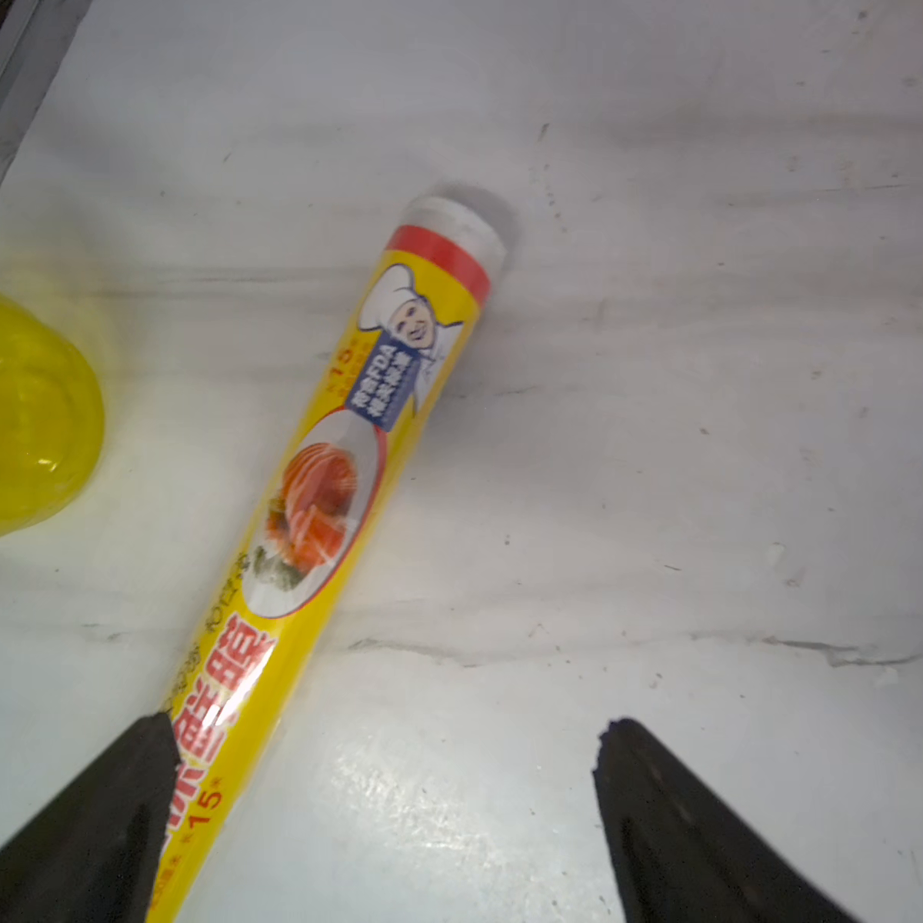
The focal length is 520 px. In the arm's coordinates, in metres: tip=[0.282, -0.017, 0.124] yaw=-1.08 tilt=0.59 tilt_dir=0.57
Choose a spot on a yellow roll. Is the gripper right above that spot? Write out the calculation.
Yellow roll: at (305, 512)
Spot straight below the gripper: (409, 630)
Gap right in the picture ~ -0.032 m
Gap up in the picture ~ 0.042 m
Picture right, in the arm's axes = (cos(yaw), sin(yaw)) = (cos(-1.08), sin(-1.08)) = (0.471, -0.882)
Picture up, in the arm's axes = (-sin(yaw), cos(yaw)) = (0.882, 0.471)
Move = gap right * picture right + gap up * picture up = -0.032 * (0.471, -0.882) + 0.042 * (0.882, 0.471) = (0.022, 0.048) m
Target = tip + move = (0.282, -0.017) + (0.022, 0.048) = (0.304, 0.031) m
Length of the move = sqrt(0.022**2 + 0.048**2) = 0.053 m
Lined up (within 0.02 m)? 0.053 >= 0.02, so no
